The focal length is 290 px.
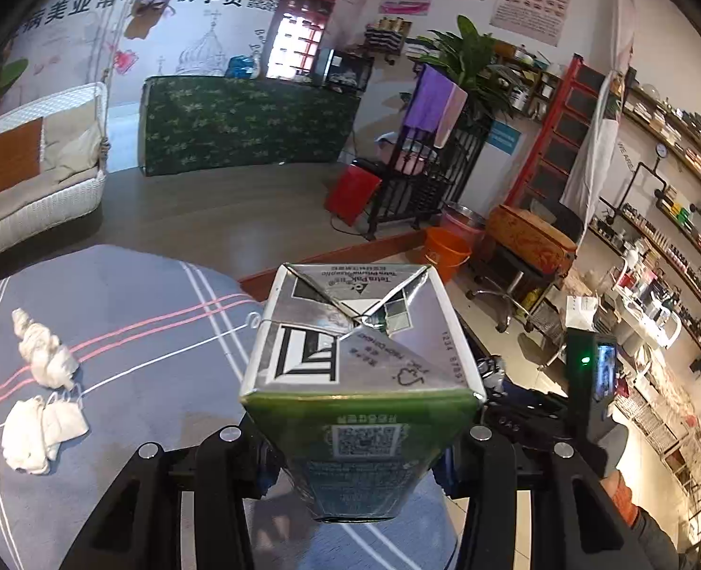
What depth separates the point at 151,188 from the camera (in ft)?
4.735

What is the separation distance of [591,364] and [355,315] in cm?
18.5

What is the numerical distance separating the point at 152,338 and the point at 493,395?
12.61 inches

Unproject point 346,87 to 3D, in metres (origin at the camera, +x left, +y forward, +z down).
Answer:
(0.050, 2.262, -1.840)

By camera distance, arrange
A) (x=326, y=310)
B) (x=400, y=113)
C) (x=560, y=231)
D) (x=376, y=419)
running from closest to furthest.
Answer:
(x=376, y=419), (x=326, y=310), (x=560, y=231), (x=400, y=113)

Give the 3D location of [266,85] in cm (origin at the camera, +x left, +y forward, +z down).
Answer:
(62.2, 173.2, -149.9)

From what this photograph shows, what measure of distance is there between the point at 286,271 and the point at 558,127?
2038mm

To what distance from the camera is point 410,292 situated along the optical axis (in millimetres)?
86

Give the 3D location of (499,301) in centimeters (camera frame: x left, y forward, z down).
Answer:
(-96.1, 170.6, 9.5)

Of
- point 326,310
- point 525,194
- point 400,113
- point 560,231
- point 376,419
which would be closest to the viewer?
point 376,419

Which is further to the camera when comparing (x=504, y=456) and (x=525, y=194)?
(x=525, y=194)

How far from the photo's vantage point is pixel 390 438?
0.060m

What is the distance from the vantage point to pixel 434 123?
1256mm

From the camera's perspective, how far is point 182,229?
119.4cm

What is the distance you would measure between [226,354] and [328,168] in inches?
98.24

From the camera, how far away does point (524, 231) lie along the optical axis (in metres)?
1.272

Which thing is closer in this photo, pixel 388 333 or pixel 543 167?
pixel 388 333

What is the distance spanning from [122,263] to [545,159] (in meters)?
2.031

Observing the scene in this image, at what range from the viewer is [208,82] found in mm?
1430

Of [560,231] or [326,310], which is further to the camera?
[560,231]

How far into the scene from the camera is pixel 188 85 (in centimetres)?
134.8

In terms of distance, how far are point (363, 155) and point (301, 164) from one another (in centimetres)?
59.1

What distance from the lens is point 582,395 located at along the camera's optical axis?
0.478 ft
